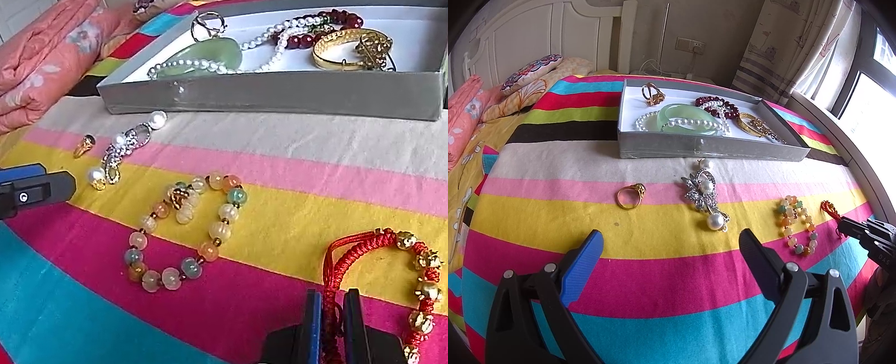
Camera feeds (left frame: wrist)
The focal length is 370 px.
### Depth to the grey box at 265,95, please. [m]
That's 0.233 m.

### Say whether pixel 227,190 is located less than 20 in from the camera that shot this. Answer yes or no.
yes

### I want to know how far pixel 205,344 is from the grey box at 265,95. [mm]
Around 156 mm.

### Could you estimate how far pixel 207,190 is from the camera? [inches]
Pixel 207,190 sits about 8.1 in away.

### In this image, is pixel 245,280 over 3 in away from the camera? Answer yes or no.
yes

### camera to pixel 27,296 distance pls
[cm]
It's about 20.8 cm away.

